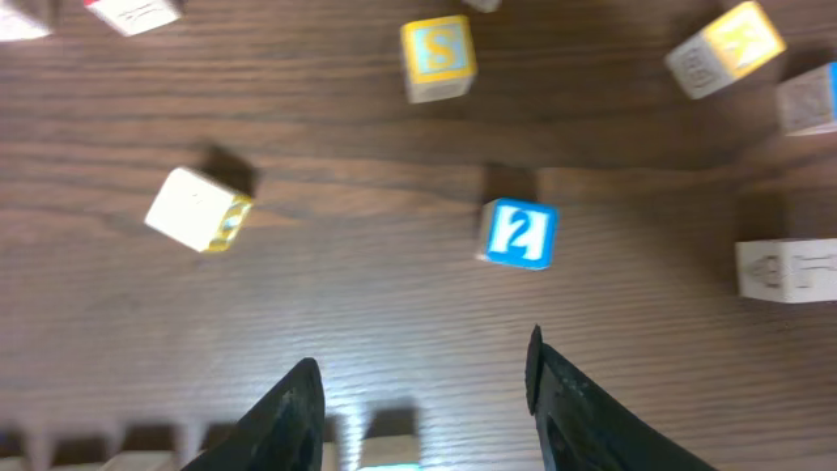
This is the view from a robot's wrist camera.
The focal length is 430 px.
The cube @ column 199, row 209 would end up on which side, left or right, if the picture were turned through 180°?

Right

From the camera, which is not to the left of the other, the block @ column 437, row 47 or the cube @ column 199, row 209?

The block

